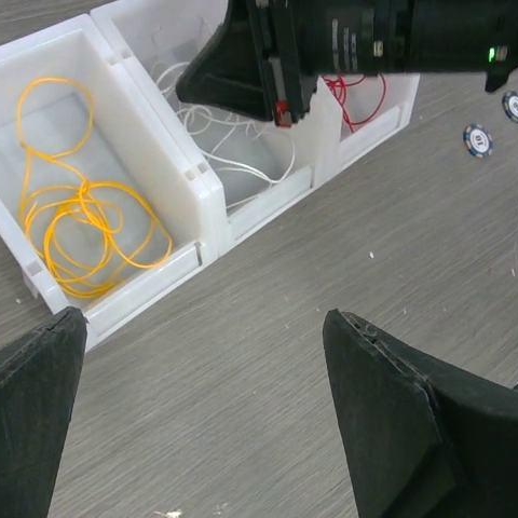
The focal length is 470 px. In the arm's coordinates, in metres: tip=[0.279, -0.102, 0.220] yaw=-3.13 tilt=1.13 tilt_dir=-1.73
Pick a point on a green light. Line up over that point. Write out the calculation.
Green light: pixel (493, 52)
Where the gripper would land: (118, 347)
Error right in the picture: about 0.143 m
Error up in the picture: about 0.132 m
Picture right, in the arm's axes = (cos(yaw), sin(yaw)) = (cos(-3.13), sin(-3.13)) = (-1.000, -0.012)
Picture up, in the arm's axes = (-sin(yaw), cos(yaw)) = (0.012, -1.000)
Move = error right * picture right + error up * picture up = 0.143 * (-1.000, -0.012) + 0.132 * (0.012, -1.000) = (-0.141, -0.134) m
New position = tip + move = (0.279, -0.102) + (-0.141, -0.134) = (0.138, -0.236) m
Distance to move = sqrt((-0.141)^2 + (-0.134)^2) = 0.195 m
Already lined up (within 0.02 m)? 0.195 >= 0.02, so no
